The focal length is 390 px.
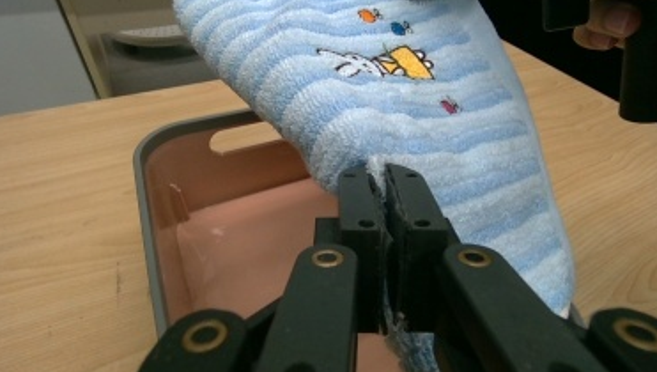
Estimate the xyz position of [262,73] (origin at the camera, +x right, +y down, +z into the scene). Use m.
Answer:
(-0.025, -0.044, 0.149)

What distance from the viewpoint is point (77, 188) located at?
367 mm

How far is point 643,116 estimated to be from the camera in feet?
0.622

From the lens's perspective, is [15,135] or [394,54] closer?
[394,54]

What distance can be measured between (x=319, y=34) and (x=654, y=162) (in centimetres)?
47.5

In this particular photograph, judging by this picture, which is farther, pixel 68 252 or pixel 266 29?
pixel 68 252

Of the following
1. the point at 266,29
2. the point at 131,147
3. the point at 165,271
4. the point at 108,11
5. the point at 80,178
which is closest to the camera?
the point at 266,29

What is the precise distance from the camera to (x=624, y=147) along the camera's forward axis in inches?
17.85

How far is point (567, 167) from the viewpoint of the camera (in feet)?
1.386

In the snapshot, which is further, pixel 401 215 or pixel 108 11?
pixel 108 11

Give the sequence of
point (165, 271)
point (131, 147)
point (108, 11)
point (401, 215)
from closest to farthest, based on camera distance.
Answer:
point (401, 215), point (165, 271), point (131, 147), point (108, 11)

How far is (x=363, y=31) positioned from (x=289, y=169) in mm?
209

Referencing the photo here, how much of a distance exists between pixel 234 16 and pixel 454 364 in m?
0.154

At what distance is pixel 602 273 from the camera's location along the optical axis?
0.320 m

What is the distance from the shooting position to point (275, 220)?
0.344 meters

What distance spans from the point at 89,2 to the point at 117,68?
1.837 feet

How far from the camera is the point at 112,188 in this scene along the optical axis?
36.9 cm

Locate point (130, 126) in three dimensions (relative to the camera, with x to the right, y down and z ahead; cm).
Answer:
(-22.6, -6.8, 44.0)

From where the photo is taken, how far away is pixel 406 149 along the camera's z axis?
0.133m

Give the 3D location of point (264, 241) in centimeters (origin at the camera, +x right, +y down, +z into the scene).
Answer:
(-5.4, 4.7, 32.7)

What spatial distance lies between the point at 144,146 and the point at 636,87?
0.982 feet

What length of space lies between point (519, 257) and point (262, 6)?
0.487ft

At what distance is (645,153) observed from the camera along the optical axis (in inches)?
17.62
